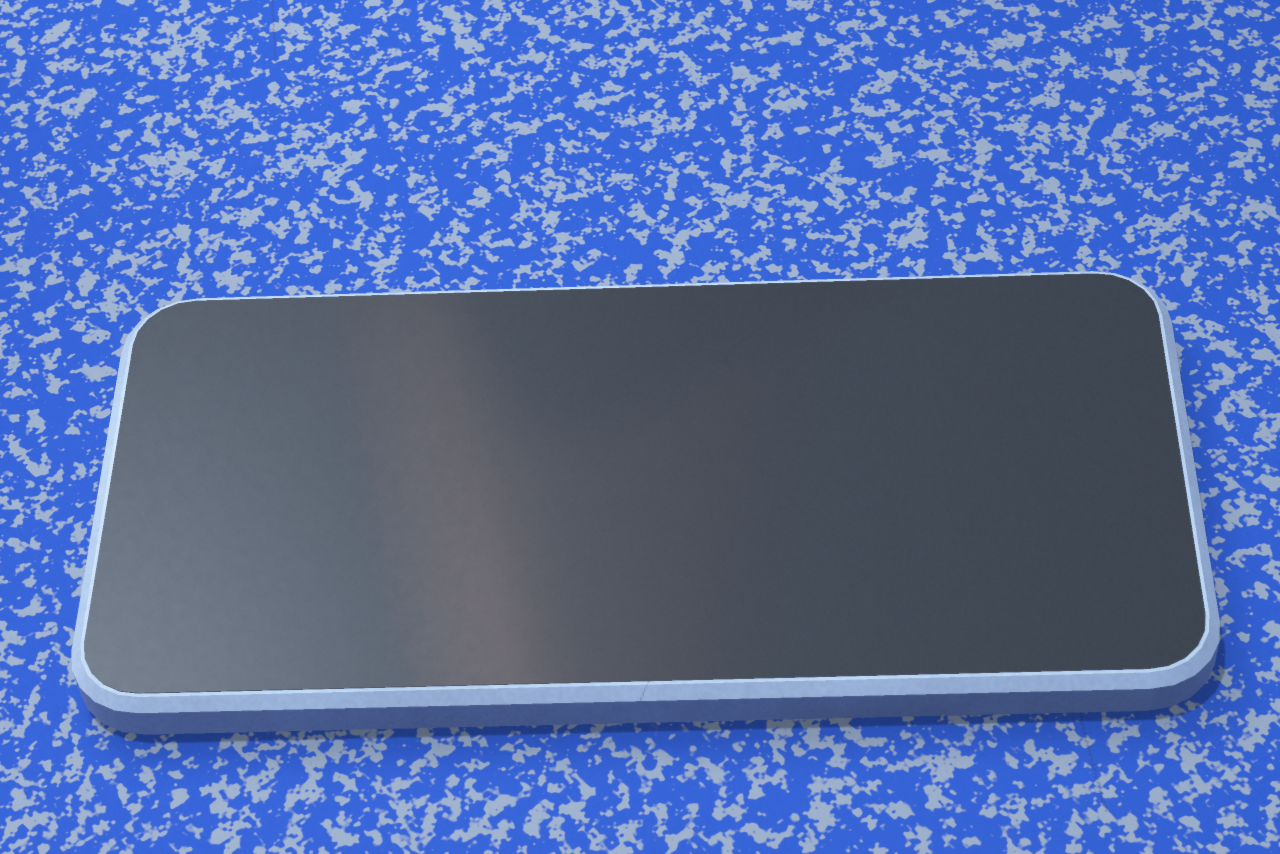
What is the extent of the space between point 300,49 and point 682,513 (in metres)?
0.121

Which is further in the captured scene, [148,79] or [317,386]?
[148,79]

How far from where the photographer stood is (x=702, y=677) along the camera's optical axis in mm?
350

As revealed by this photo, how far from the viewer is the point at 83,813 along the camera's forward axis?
1.153 feet

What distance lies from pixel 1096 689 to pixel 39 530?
147 mm

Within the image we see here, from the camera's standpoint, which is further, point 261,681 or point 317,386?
point 317,386

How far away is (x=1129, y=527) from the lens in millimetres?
362

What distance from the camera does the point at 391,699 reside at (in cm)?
35.2

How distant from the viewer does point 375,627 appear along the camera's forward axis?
14.08 inches

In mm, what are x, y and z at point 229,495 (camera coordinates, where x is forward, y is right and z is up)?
(373, -56, -9)

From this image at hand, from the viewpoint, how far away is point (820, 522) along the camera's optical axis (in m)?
0.365

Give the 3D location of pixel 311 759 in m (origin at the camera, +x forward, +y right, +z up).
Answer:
(0.355, -0.043, -0.043)

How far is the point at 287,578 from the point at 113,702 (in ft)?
0.092

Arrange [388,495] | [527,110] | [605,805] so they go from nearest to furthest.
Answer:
[605,805] → [388,495] → [527,110]

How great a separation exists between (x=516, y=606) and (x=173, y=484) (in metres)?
0.053

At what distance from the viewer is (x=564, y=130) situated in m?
0.427

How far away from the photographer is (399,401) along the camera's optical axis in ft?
1.255
